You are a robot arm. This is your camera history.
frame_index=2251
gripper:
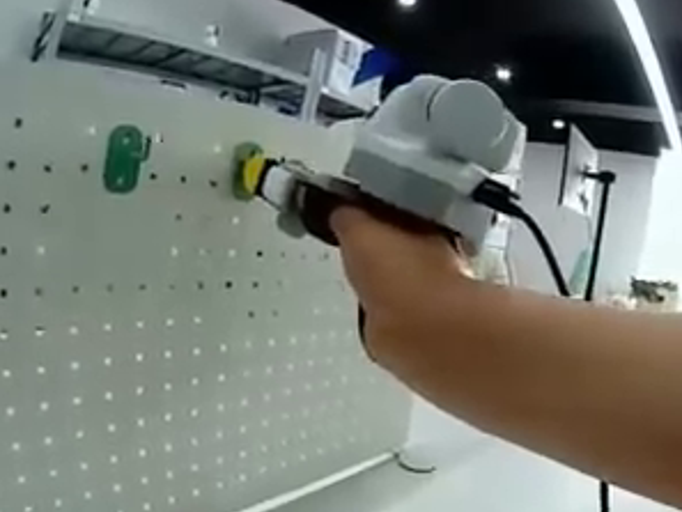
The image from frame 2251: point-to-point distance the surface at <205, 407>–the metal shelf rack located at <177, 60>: 8.2 ft
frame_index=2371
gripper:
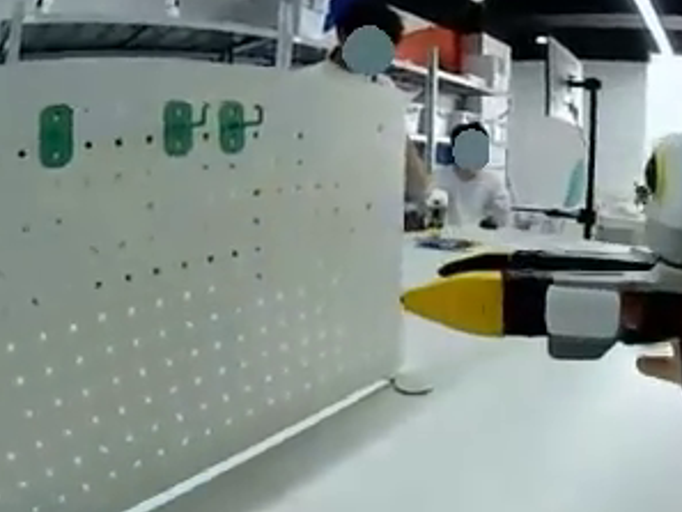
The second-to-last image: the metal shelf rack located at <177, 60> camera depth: 7.9 ft
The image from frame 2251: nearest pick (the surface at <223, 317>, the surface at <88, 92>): The surface at <88, 92>
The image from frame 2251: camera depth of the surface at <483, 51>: 13.8 ft
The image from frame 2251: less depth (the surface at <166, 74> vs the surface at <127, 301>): The surface at <127, 301>
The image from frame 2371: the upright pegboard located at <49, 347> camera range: 1.0 ft
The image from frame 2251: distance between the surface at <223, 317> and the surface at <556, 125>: 18.7 ft
